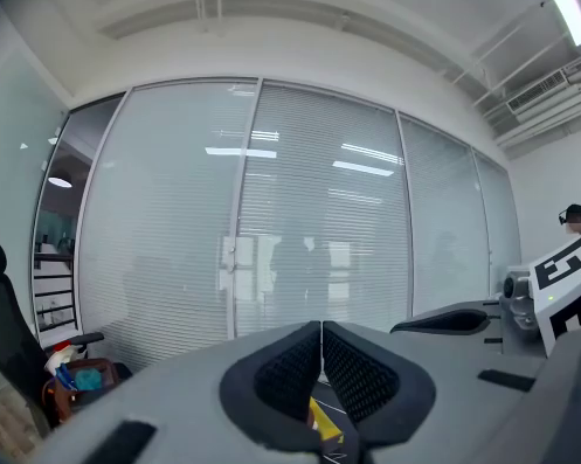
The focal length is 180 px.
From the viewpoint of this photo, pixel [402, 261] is 96.6 centimetres away.
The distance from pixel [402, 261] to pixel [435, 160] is 95.0 centimetres.
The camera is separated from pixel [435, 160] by 111.5 centimetres.
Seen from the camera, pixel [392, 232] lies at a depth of 98.6 centimetres.
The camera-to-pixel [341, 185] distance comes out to 99.5 centimetres.
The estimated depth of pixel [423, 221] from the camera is 101.2 centimetres.
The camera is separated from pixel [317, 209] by 95.8 centimetres.
